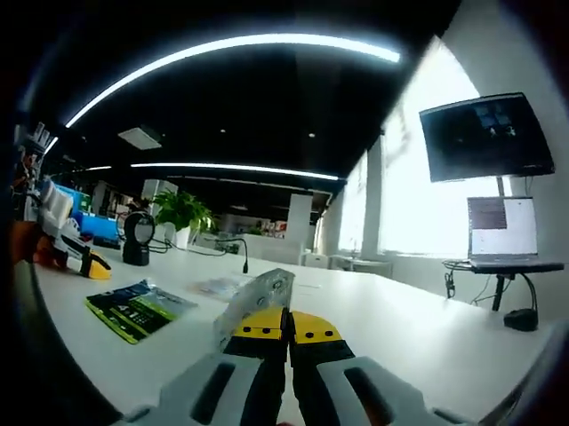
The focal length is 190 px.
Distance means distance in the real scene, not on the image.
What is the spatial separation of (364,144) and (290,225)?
111.59 inches

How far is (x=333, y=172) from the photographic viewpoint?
426.6cm

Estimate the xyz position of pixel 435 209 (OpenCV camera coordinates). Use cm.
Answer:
(110.1, -7.6, 118.3)

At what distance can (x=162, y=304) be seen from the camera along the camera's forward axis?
19.4 cm

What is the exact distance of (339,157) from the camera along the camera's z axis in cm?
365.2

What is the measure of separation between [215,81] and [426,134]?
2581 millimetres

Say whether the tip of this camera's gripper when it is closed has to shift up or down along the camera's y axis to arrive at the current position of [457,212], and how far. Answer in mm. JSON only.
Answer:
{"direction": "up", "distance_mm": 97}

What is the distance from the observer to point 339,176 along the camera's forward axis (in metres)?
4.376

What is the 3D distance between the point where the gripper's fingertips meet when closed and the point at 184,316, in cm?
18.9

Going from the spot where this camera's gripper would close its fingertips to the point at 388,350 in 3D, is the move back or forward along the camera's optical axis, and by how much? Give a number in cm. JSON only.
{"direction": "forward", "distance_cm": 5.3}

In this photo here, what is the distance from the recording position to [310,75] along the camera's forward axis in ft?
5.947

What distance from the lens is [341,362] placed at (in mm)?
55

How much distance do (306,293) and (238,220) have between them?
4.757m

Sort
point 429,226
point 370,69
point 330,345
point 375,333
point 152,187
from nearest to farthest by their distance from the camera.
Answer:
point 330,345
point 375,333
point 429,226
point 370,69
point 152,187

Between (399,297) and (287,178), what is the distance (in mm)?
4484

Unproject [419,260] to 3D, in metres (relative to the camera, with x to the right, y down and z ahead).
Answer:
(0.982, 0.332, 1.234)

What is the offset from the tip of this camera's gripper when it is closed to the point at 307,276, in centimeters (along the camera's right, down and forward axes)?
(3.7, 17.5, 59.6)

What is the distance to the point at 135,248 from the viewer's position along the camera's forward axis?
337 millimetres

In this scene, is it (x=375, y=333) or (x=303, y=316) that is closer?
(x=303, y=316)

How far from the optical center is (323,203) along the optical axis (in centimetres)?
536.6

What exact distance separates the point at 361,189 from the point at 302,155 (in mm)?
1378

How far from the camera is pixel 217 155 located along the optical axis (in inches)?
151.67

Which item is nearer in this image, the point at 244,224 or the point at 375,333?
the point at 375,333

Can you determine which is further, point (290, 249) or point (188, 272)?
point (290, 249)

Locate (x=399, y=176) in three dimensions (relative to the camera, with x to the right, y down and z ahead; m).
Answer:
(1.178, -0.481, 1.856)

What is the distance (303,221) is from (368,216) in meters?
2.643

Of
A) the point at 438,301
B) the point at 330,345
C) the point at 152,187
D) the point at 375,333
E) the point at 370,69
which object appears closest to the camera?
the point at 330,345
